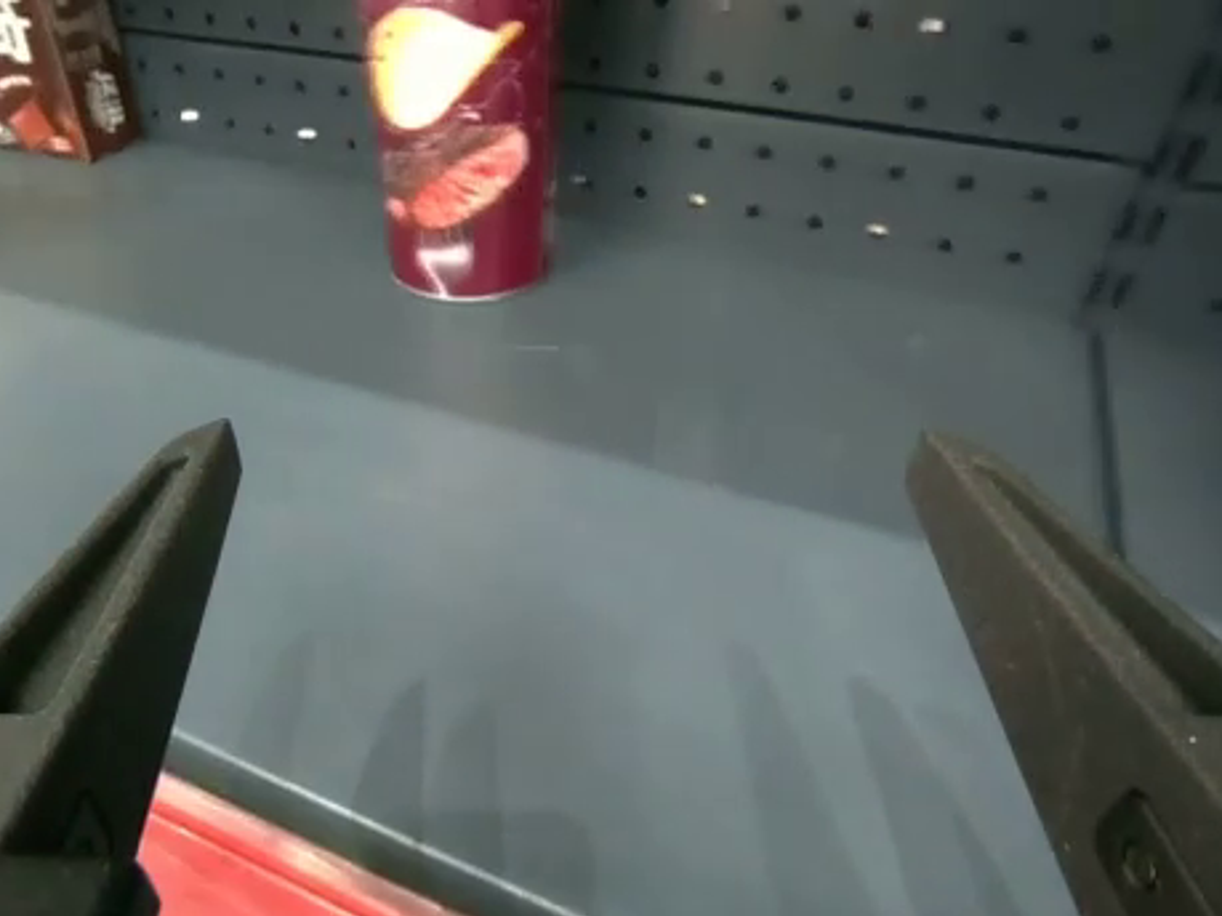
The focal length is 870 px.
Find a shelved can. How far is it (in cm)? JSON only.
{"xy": [459, 51], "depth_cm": 29.7}
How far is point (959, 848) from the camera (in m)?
0.185
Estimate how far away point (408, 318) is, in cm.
34.8
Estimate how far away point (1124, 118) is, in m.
0.319
